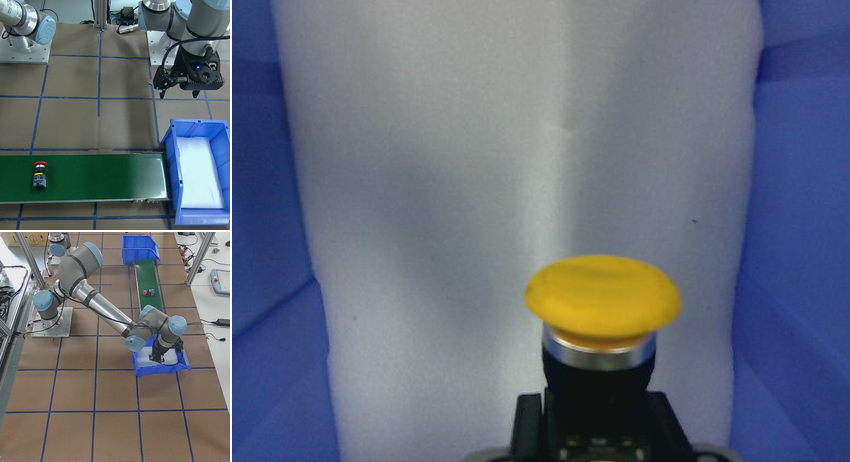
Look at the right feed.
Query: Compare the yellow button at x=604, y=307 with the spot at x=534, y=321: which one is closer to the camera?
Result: The yellow button at x=604, y=307 is in front.
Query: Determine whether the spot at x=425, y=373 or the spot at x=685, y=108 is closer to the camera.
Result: The nearer one is the spot at x=685, y=108.
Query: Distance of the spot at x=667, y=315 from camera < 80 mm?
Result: no
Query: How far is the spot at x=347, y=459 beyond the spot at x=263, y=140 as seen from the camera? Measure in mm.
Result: I'd say 57 mm.
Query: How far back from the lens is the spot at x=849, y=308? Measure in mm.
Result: 146 mm.
